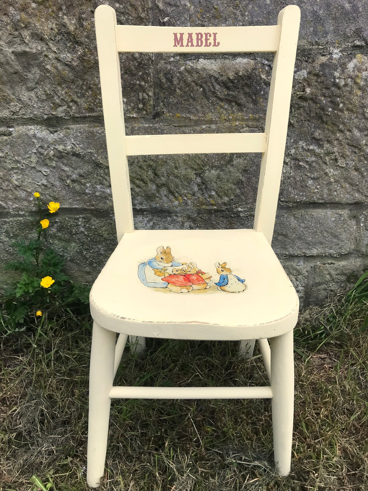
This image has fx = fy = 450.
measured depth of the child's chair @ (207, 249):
75.3 centimeters
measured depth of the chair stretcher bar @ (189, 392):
67.5 centimeters
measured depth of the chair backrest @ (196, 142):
76.9 centimeters
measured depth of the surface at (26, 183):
93.6 centimeters
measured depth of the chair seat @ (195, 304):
62.1 centimeters
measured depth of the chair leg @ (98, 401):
67.8 centimeters
